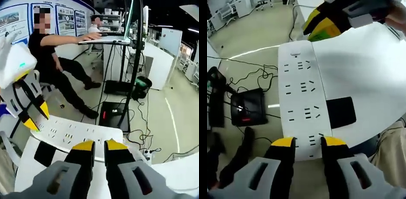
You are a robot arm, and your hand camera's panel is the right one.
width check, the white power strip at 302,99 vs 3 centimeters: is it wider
yes

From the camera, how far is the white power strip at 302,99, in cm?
13.9 centimeters

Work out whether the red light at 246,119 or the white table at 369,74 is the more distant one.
the red light

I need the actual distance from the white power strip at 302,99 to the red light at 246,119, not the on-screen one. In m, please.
0.882 meters

